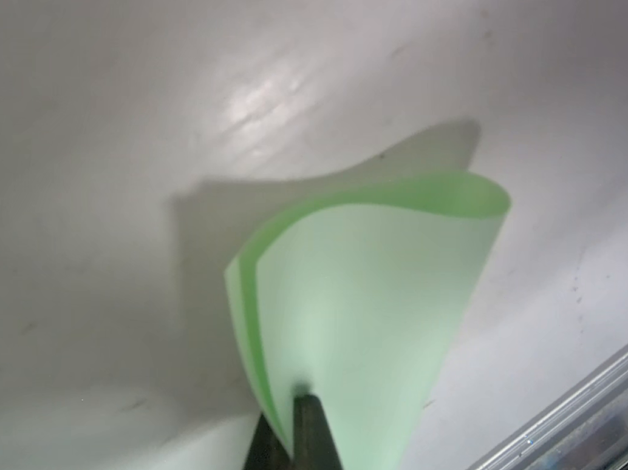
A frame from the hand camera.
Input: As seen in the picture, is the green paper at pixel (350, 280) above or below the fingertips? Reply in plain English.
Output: In the picture, the green paper at pixel (350, 280) is above the fingertips.
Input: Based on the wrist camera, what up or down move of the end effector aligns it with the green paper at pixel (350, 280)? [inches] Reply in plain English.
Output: Offset is 1.4 in up.
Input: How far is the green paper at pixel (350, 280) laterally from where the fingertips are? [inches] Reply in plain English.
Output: Maybe 0.4 in to the right.
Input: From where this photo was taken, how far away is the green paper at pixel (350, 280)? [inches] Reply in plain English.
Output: Its depth is about 3.2 in.
